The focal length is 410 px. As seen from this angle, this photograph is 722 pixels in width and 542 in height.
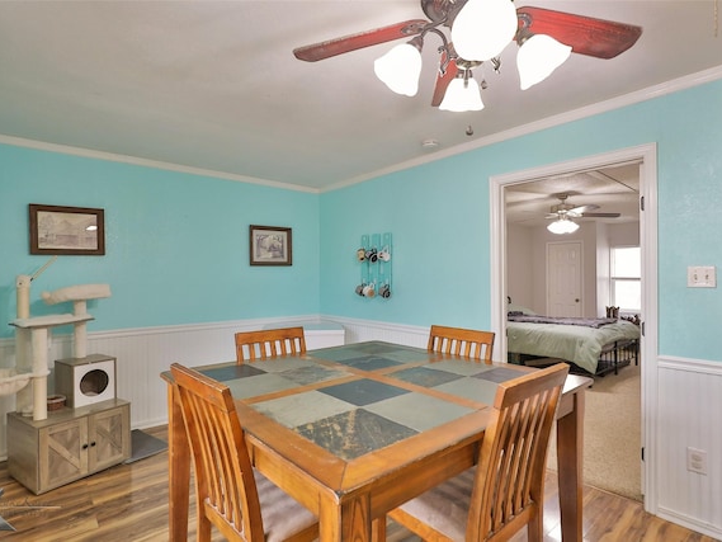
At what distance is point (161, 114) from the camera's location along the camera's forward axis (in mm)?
2434

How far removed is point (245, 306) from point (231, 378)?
2.28 metres

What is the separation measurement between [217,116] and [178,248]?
4.83 feet

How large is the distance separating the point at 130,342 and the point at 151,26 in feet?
8.16

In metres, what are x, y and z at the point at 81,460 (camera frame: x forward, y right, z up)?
(2.52, -1.71, -1.16)

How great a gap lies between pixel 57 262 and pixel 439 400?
9.71ft

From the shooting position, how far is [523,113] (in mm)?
2447

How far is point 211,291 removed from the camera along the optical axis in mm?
3722

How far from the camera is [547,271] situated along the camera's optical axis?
787 centimetres

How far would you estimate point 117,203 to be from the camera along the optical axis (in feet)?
10.6

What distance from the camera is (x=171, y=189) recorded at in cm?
349

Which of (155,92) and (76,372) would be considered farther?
(76,372)

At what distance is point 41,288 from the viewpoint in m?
2.91

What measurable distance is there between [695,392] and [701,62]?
1547 millimetres

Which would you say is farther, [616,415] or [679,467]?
[616,415]

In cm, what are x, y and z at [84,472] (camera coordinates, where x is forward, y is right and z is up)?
(252, -169, -124)

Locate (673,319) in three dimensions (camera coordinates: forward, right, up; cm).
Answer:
(207, 158, -24)

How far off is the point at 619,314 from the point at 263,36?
24.0 feet

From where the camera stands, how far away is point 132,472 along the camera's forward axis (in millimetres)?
2606

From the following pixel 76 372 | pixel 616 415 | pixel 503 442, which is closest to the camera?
pixel 503 442

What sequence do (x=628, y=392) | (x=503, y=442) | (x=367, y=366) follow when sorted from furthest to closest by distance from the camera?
1. (x=628, y=392)
2. (x=367, y=366)
3. (x=503, y=442)

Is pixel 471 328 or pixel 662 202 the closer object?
pixel 662 202

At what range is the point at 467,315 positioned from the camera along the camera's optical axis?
305cm
